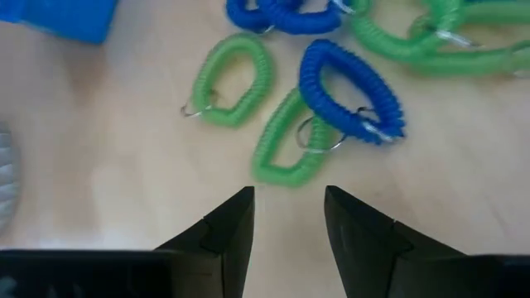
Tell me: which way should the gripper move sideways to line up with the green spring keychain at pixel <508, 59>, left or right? right
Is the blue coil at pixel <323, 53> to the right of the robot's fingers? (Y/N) Y
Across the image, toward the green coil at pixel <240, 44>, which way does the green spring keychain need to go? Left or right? left
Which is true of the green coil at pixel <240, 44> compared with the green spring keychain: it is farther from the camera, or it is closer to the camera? farther
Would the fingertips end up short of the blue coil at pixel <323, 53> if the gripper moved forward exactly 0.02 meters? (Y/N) Y
